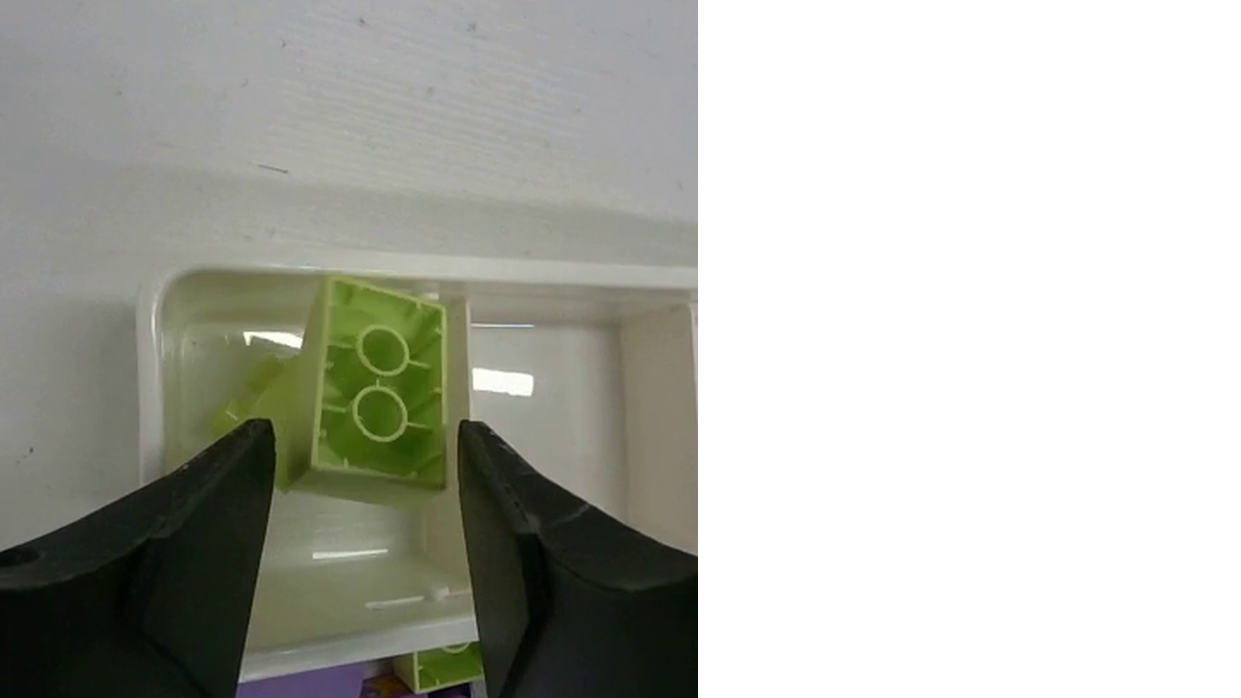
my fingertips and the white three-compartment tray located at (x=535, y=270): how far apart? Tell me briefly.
About 7.0 centimeters straight-line.
